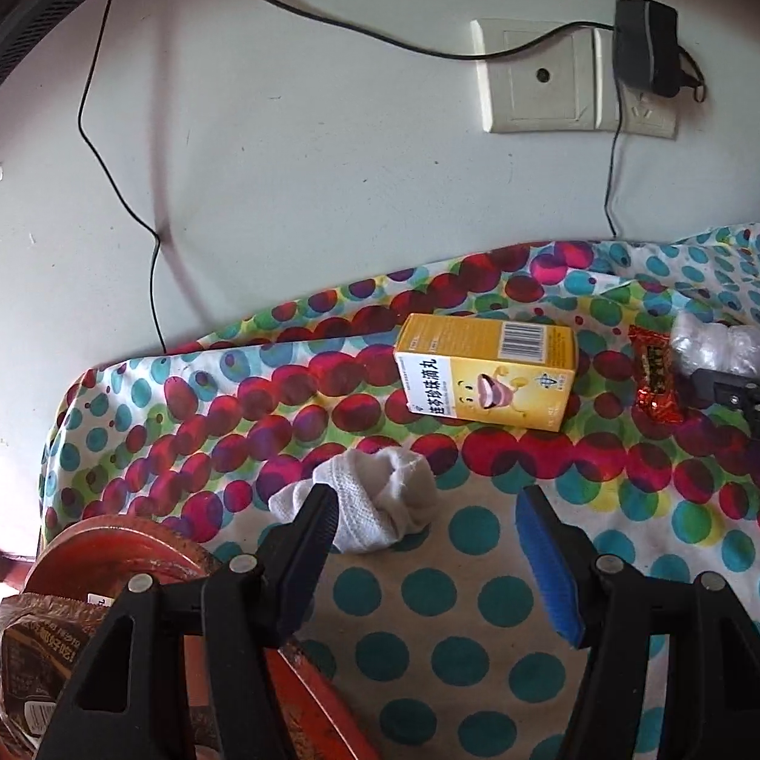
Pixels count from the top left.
Could you estimate how far the polka-dot cloth seen at (433, 635) is from the camera? 14.0 centimetres
Can u tell how long the yellow box seen at (504, 373) is 8.6 centimetres
Tell me the distance from the camera to the yellow box seen at (504, 373). 17.1 centimetres
